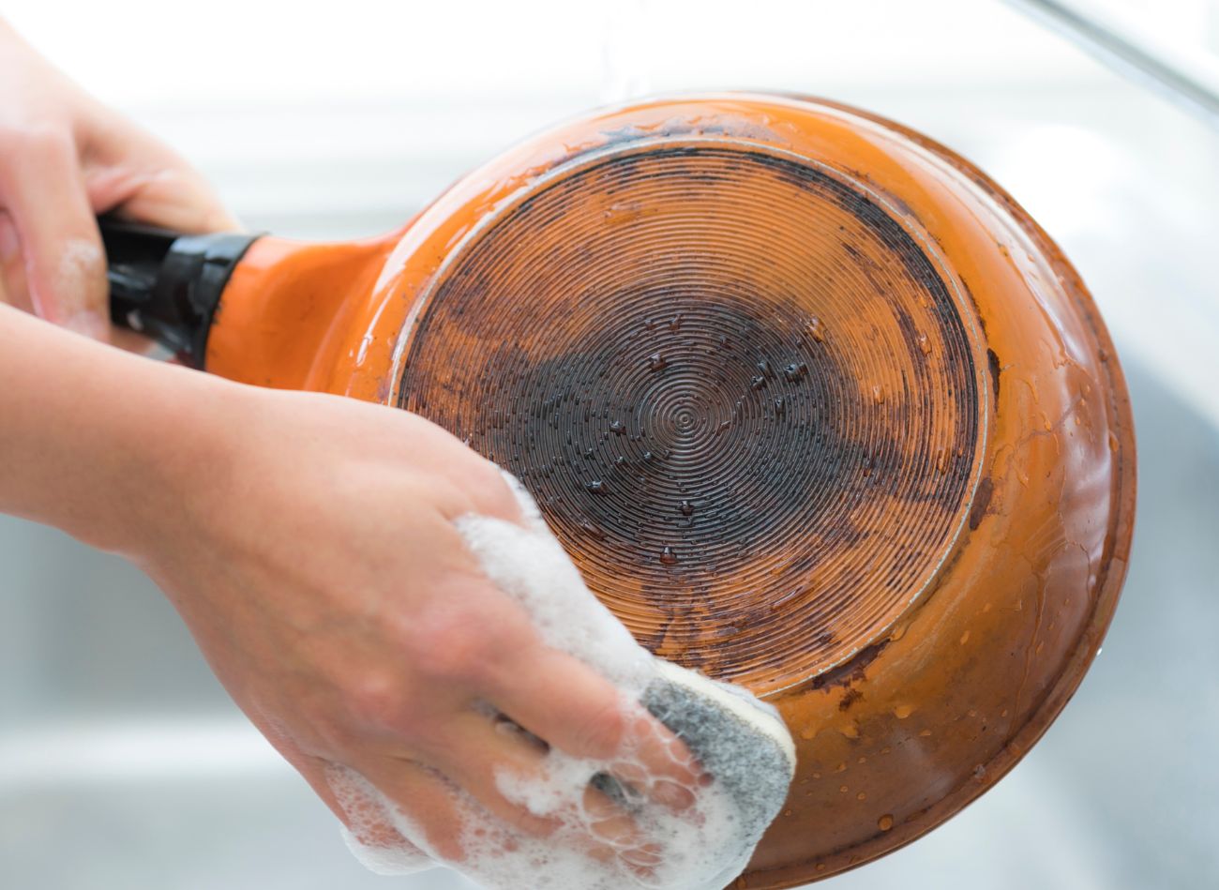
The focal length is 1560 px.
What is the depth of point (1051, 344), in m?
0.43
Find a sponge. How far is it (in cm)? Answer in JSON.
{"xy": [565, 780], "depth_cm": 35.0}
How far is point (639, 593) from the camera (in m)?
0.41
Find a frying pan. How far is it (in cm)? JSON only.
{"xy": [747, 415], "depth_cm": 41.7}
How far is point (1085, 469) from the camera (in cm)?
42.3
